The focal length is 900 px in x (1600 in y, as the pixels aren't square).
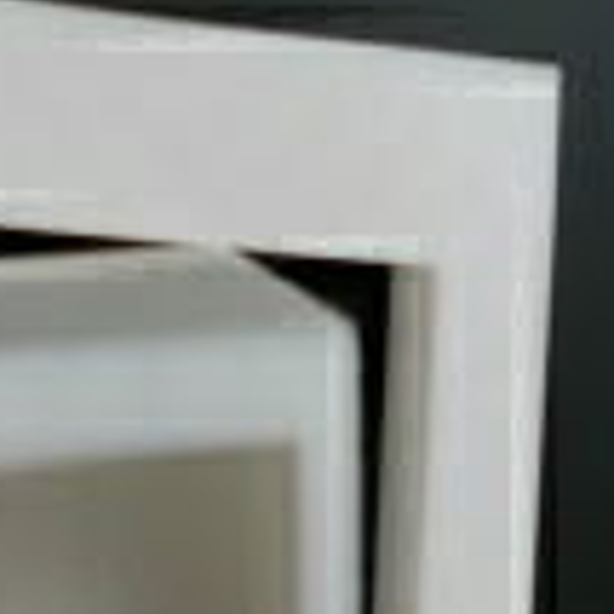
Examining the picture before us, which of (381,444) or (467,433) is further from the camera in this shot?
(381,444)

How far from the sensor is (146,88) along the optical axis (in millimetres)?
144

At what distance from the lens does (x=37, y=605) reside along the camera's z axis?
0.311 feet

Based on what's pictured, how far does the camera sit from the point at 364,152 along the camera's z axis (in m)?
0.152

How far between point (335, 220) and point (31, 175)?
0.049 m

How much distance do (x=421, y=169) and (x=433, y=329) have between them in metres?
0.015

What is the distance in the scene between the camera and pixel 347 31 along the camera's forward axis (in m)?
0.181

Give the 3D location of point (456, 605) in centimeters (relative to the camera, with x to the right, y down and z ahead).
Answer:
(2.6, 2.9, 15.8)

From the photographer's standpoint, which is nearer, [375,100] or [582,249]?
[375,100]

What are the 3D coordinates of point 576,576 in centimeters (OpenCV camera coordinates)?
(5.7, 3.2, 19.4)

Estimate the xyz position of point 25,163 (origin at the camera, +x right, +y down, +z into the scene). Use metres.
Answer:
(-0.044, -0.013, 0.142)

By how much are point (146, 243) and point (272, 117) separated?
24 millimetres

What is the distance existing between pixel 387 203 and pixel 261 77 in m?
0.024

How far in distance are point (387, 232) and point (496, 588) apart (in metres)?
0.040

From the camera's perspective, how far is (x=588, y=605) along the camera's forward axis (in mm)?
195

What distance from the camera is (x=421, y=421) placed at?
157 mm

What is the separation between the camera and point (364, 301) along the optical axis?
0.595ft

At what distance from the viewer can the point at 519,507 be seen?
0.159 m

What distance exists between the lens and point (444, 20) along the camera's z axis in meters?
0.185

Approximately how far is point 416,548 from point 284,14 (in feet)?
0.210
